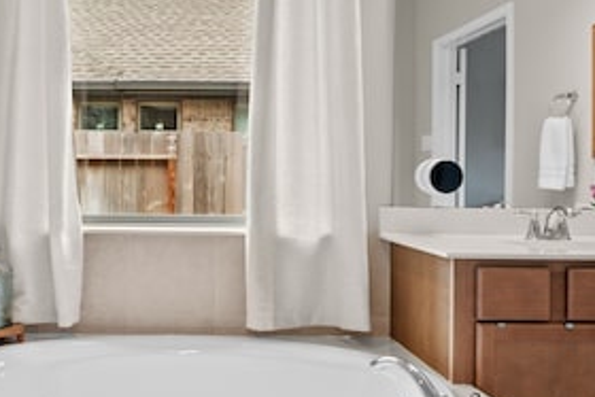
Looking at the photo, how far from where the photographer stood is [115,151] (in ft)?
9.70

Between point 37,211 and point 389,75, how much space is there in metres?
1.36

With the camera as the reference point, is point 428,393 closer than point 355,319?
Yes

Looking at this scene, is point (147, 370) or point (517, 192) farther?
point (517, 192)

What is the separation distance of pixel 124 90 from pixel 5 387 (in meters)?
1.20

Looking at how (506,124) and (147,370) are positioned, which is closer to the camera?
(147,370)

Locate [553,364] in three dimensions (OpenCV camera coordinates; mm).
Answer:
(733, 483, 2521)

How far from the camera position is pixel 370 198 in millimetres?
3045

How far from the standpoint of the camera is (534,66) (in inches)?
124

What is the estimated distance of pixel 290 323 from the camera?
9.28ft

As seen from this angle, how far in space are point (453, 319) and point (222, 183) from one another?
1.01 metres

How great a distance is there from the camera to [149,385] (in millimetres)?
2491

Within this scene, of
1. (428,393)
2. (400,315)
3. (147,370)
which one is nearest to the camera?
(428,393)

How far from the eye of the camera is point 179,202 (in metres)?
3.03

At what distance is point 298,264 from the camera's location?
282cm

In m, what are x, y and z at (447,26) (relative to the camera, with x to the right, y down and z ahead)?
(0.54, -0.63, 3.10)

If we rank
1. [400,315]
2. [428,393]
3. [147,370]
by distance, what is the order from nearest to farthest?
[428,393]
[147,370]
[400,315]

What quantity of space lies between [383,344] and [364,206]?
0.48 meters

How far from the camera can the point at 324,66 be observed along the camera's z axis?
283cm

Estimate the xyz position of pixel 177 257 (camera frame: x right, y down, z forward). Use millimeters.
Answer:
(-434, 215, 2915)

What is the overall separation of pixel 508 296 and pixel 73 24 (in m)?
1.77

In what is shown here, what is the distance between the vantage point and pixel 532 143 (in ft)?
10.3

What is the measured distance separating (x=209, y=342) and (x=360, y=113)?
0.93 metres
